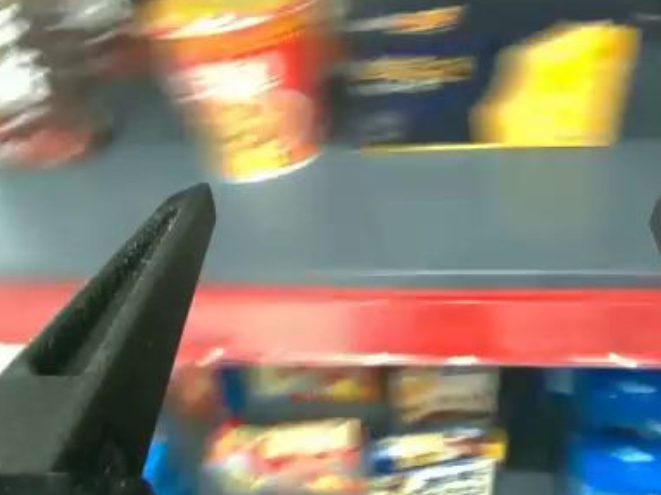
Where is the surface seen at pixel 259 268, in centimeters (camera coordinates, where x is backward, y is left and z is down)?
(-30.8, 3.7, 1.1)

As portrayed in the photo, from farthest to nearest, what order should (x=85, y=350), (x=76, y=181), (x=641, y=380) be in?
(x=641, y=380) → (x=76, y=181) → (x=85, y=350)

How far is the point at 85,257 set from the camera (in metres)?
0.336

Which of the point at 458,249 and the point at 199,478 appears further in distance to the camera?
the point at 199,478

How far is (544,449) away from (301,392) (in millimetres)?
289

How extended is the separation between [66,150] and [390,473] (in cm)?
36.1

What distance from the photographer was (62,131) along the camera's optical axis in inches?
15.66

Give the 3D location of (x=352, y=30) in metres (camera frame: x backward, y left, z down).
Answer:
(-0.321, -0.013, -0.124)

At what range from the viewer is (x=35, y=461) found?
68 mm

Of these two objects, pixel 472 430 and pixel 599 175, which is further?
pixel 472 430

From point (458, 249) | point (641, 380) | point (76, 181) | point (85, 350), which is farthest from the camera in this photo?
point (641, 380)

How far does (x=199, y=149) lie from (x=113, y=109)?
107 mm

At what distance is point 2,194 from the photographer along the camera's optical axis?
391 mm

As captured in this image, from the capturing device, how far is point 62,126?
15.53 inches

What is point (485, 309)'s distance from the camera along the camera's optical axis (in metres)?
0.281

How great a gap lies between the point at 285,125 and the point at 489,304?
0.160m

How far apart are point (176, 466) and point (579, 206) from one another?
19.84 inches

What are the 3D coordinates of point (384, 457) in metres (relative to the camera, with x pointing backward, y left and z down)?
(-0.496, -0.048, 0.185)

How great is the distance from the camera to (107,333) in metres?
0.087

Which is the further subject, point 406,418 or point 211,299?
point 406,418

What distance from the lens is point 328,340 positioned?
302mm

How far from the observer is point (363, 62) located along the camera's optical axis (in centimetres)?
33.3

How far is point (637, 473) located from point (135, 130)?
49.2 cm
